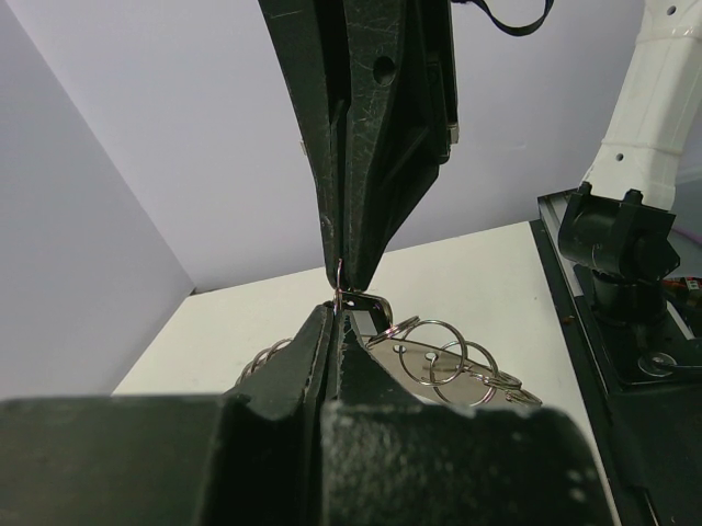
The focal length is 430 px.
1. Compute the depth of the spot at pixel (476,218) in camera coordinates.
Maybe 0.758 m.
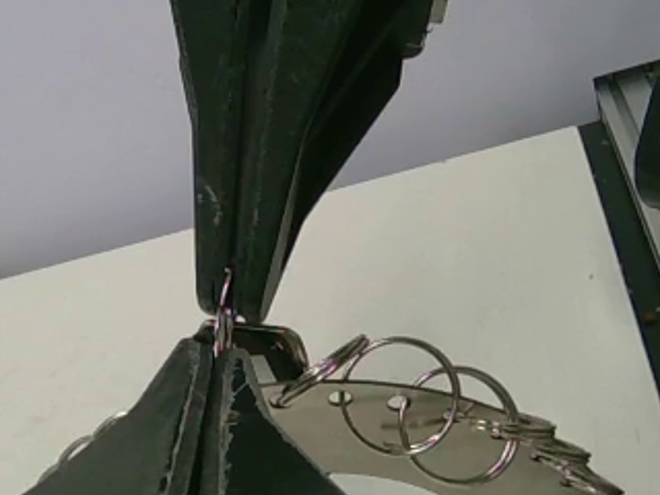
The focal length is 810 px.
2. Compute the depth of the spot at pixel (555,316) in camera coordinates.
Maybe 0.536 m.
